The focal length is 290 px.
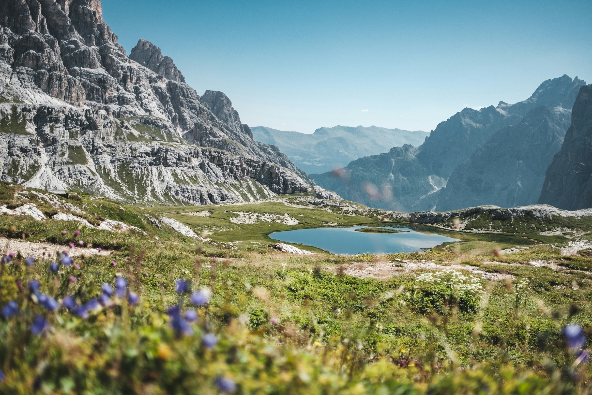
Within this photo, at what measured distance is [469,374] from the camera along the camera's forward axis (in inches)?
110

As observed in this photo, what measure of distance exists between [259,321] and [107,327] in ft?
20.6

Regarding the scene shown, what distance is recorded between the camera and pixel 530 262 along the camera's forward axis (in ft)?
81.8

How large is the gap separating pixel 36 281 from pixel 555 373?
658 centimetres

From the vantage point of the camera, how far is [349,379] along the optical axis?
307cm

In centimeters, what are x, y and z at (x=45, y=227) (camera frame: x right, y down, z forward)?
(-1491, 180, 1713)

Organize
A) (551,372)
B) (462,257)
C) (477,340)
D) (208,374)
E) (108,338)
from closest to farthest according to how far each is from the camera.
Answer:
(208,374) < (108,338) < (551,372) < (477,340) < (462,257)

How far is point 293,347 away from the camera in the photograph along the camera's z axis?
4073 mm

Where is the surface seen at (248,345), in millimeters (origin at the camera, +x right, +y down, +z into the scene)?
(-707, 2211, 4256)

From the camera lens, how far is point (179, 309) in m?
2.29

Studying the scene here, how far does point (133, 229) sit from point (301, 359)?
30684mm

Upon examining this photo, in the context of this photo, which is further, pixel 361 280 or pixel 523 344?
pixel 361 280

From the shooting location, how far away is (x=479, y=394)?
238cm

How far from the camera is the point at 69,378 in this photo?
199cm

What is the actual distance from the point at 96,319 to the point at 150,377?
1.61 metres

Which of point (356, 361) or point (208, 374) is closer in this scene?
point (208, 374)

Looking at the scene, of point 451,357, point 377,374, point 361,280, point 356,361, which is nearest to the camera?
point 377,374

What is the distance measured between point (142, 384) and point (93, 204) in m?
37.0

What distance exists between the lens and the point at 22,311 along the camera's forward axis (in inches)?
108

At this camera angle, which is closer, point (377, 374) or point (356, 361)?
point (377, 374)

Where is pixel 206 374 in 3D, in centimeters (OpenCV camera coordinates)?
(-60, 120, 193)

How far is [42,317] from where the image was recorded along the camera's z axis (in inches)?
93.6

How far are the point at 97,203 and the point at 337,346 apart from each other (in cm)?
3598
